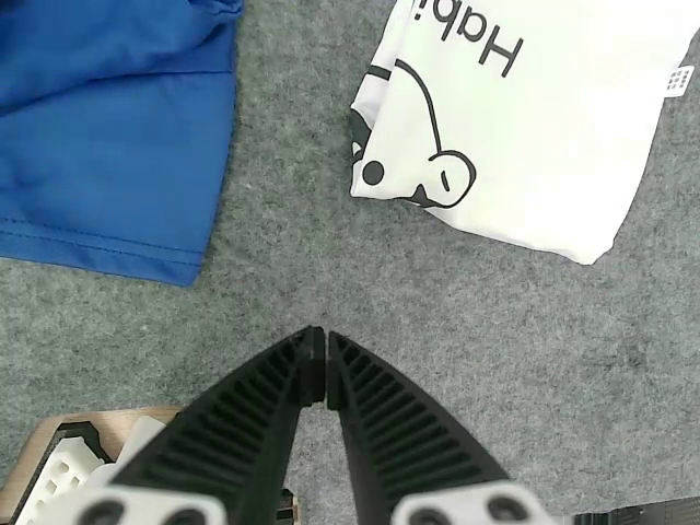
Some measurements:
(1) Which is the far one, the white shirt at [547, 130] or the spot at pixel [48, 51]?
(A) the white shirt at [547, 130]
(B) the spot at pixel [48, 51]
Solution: A
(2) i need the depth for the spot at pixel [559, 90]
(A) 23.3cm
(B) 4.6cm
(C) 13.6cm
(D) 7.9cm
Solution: A
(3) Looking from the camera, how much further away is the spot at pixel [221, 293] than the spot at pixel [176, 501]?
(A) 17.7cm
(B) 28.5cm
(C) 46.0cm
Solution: A
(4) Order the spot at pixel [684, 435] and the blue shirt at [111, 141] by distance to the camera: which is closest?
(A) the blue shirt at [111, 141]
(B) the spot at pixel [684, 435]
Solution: A
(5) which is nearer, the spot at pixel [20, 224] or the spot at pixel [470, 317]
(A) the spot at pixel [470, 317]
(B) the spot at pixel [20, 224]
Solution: B
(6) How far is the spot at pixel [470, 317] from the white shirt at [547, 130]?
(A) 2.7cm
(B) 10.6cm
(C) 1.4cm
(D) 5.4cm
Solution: B
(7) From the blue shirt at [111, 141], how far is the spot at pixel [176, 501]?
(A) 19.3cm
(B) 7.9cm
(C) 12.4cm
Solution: A
